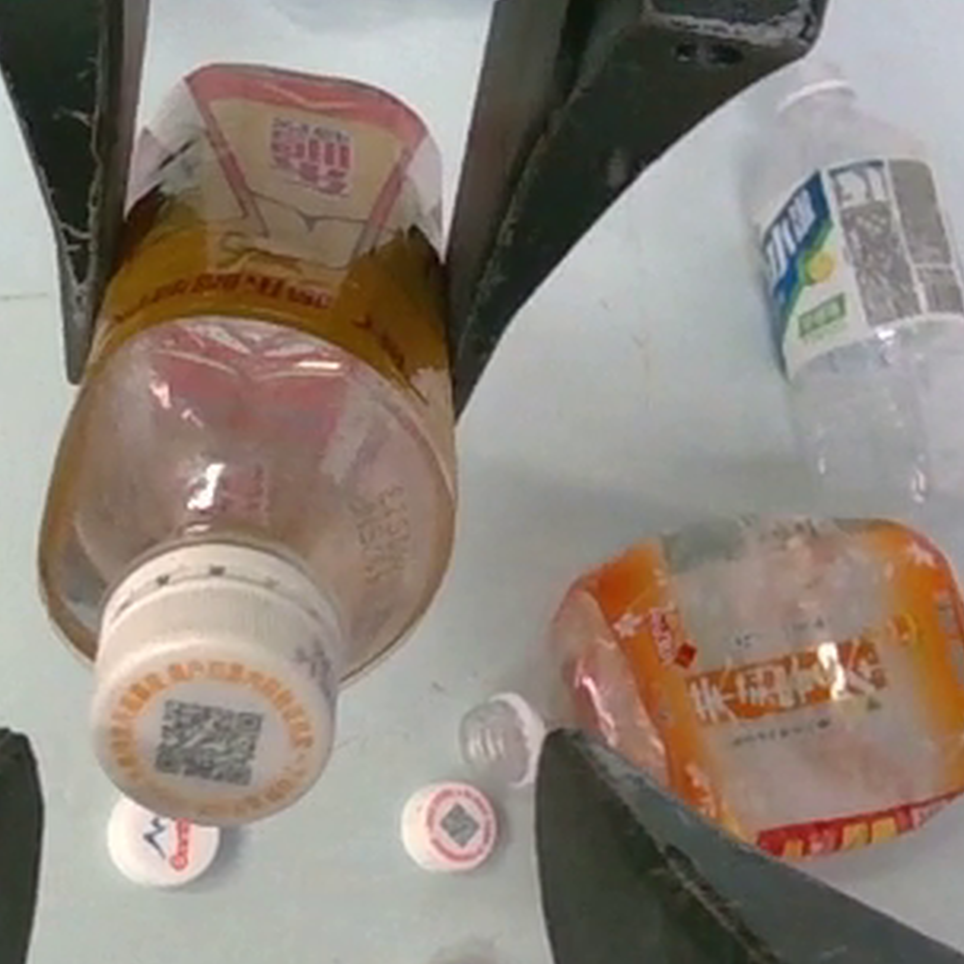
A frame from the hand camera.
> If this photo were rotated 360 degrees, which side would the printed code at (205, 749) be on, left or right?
left
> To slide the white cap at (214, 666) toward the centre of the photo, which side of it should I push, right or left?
left
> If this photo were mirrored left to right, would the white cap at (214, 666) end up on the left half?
no
